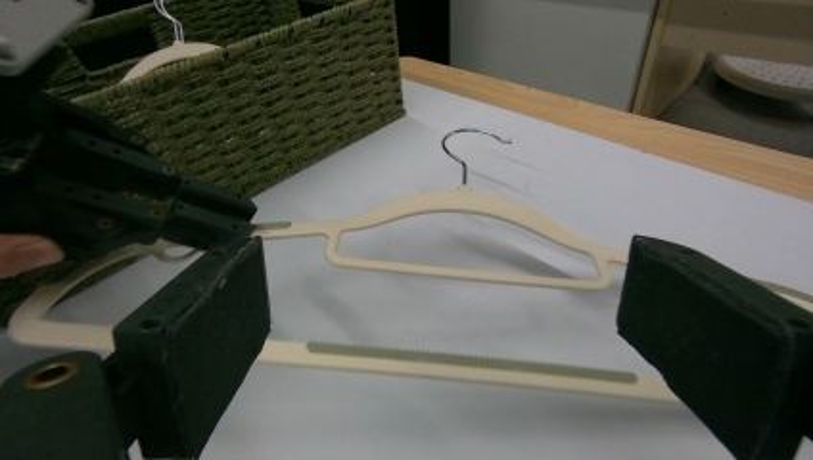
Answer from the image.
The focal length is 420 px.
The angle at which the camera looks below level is 42°.
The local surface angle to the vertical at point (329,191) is 90°.
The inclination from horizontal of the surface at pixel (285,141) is 90°.
